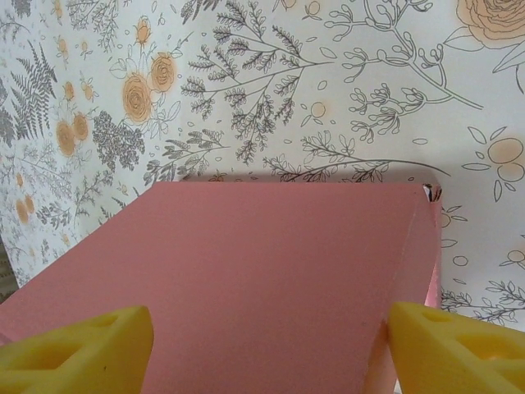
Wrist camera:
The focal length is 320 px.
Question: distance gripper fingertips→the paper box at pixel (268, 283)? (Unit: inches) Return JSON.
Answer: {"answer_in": 1.2}

